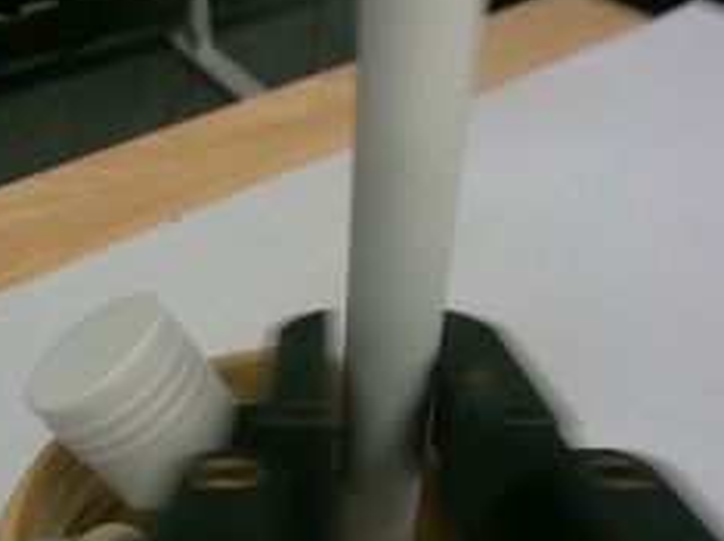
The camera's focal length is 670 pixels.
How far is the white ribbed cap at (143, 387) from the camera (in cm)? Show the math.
Actual size ~ 2.4 cm
Opposite edges: (75, 455), (191, 340)
Apparent size = sqrt((191 - 75)**2 + (455 - 340)**2) = 163 px
Depth = focal length * actual size / apparent size = 670 * 2.4 / 163 = 9.9 cm
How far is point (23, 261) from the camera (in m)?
0.293
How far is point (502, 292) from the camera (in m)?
0.258
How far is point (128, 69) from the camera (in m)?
1.637
